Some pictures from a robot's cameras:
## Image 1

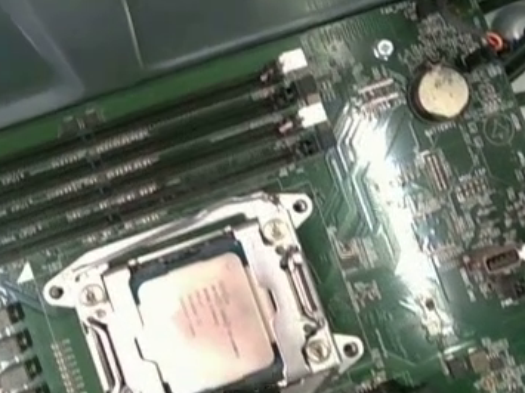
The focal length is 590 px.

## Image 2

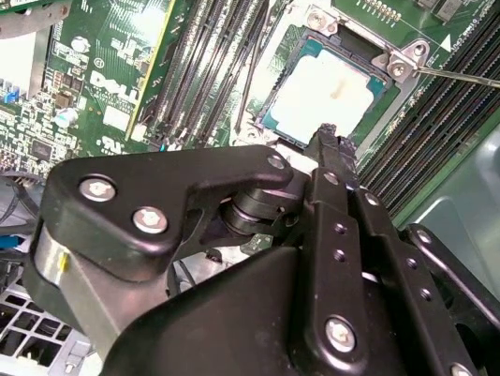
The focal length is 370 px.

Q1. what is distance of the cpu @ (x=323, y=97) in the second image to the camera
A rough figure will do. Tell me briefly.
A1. Roughly 0.19 m from the viewpoint.

